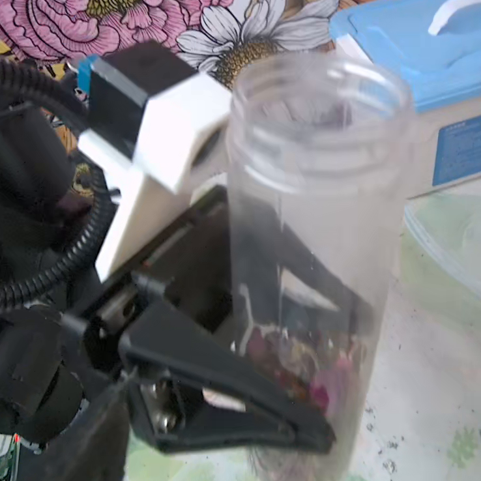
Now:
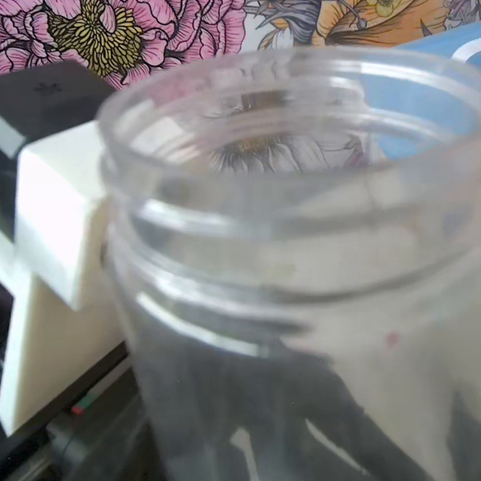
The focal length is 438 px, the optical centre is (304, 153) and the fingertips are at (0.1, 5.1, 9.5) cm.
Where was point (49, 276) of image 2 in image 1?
[158, 174]
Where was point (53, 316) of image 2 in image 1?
[149, 199]
